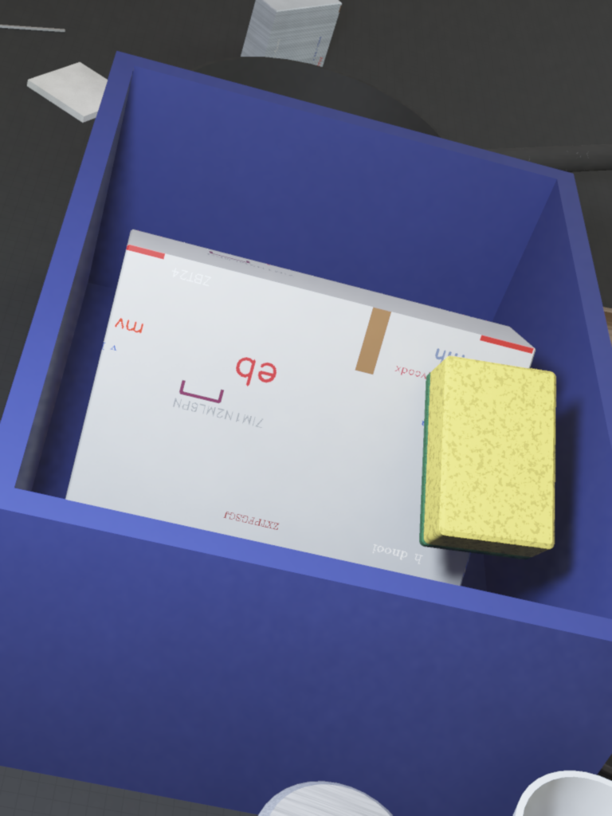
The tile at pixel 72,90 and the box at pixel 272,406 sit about 53.1 centimeters from each other.
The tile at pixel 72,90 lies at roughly 112.9 centimeters from the camera.
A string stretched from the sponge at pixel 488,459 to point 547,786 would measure 15.3 centimeters.
